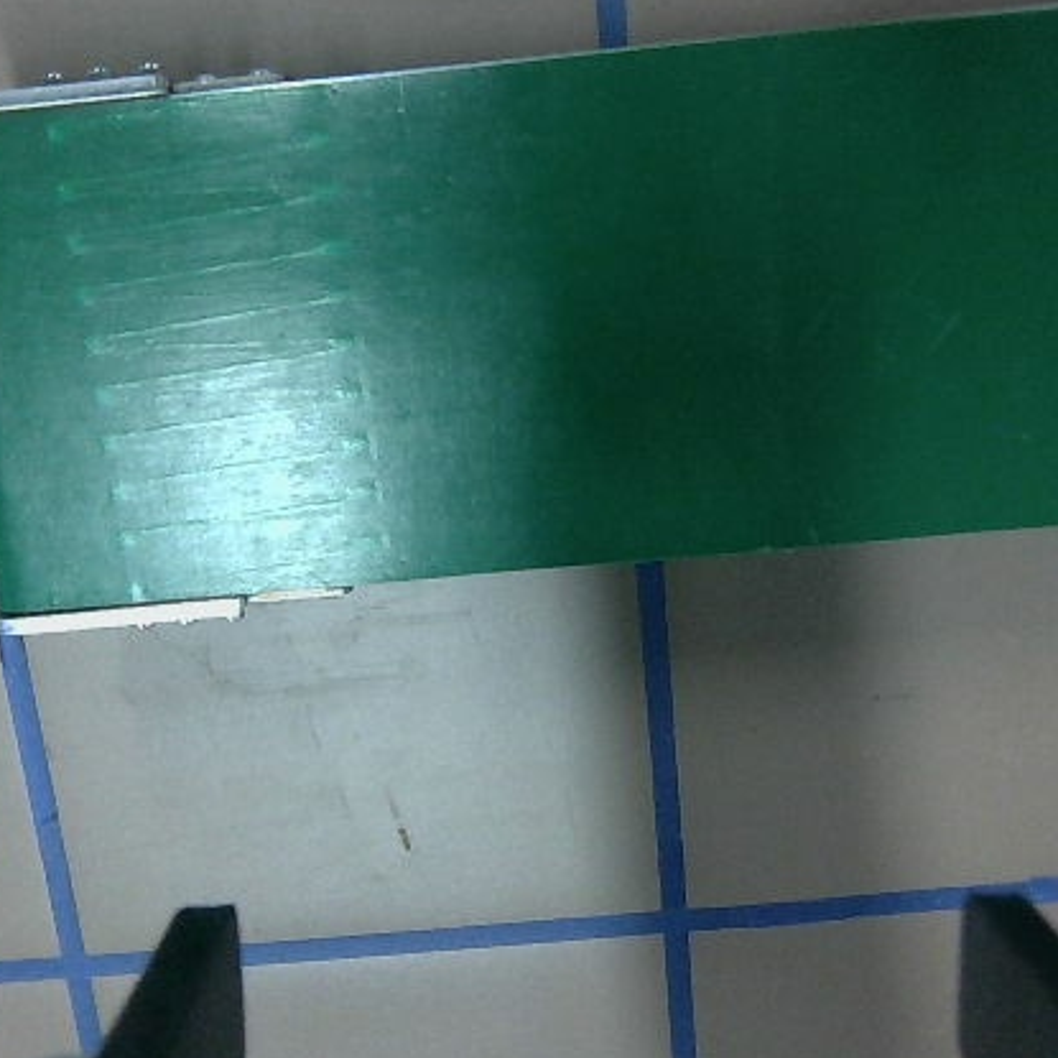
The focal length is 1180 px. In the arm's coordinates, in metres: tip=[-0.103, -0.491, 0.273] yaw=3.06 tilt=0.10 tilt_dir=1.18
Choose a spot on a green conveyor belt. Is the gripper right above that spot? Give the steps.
Green conveyor belt: at (942, 276)
Where the gripper would land: (560, 550)
Gap right in the picture ≈ 0.114 m
Gap up in the picture ≈ 0.083 m
Picture right, in the arm's axes = (cos(yaw), sin(yaw)) = (cos(3.06), sin(3.06)) = (-0.997, 0.082)
Picture up, in the arm's axes = (-sin(yaw), cos(yaw)) = (-0.082, -0.997)
Move = gap right × picture right + gap up × picture up = 0.114 × (-0.997, 0.082) + 0.083 × (-0.082, -0.997) = (-0.120, -0.073) m
New position = tip + move = (-0.103, -0.491) + (-0.120, -0.073) = (-0.223, -0.564) m
Length of the move = √((-0.120)² + (-0.073)²) = 0.140 m
Lined up (within 0.02 m)? 0.140 ≥ 0.02, so no
